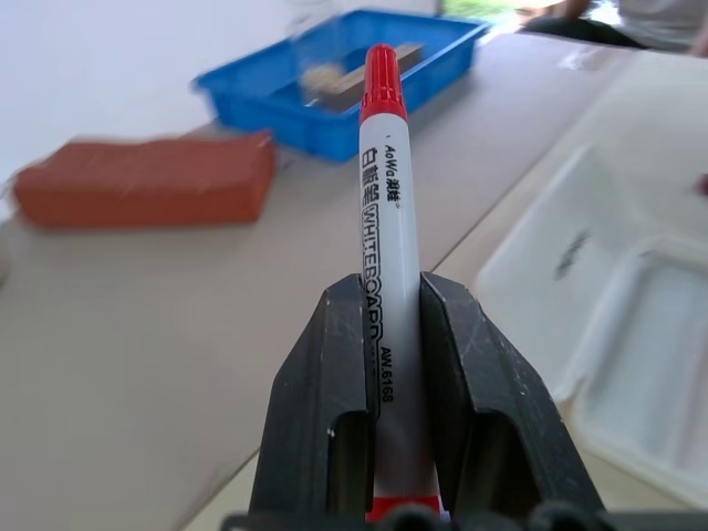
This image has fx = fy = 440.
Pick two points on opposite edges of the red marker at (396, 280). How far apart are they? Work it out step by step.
Real size ≈ 1.1 cm
Endpoints: (364, 282), (418, 280)
Size in pixels = √((418 - 364)² + (282 - 280)²) = 54 px
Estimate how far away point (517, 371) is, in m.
0.065
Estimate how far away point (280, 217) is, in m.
0.415
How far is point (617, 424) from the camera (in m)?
0.240
